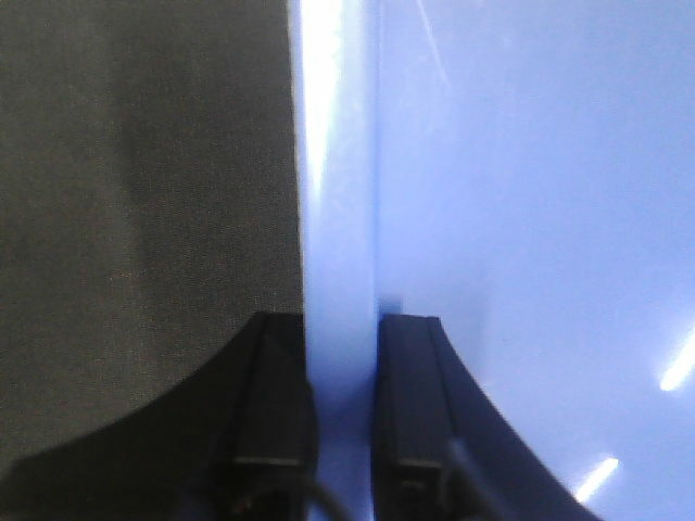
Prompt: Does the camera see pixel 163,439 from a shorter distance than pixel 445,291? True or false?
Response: True.

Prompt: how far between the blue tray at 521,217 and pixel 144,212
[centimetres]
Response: 21.7

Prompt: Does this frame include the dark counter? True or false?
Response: True.

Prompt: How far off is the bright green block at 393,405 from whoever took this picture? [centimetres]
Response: Not in the image.

